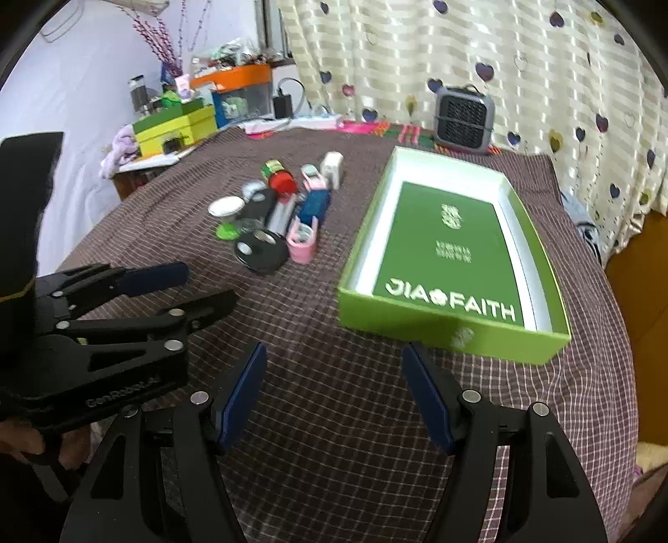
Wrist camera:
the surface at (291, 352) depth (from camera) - 14.8 cm
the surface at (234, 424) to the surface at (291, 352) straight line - 8.1 cm
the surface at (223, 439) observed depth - 5.7 cm
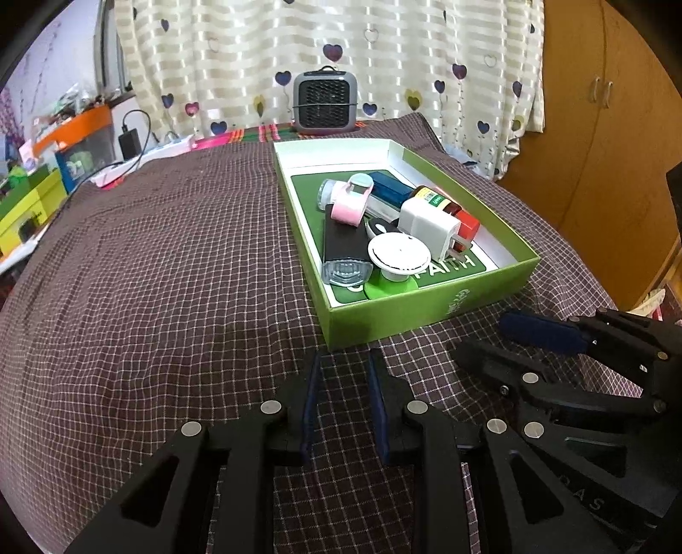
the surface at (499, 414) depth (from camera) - 10.0 cm
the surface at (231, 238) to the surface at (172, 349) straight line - 10.4 cm
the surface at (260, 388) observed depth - 11.3 cm
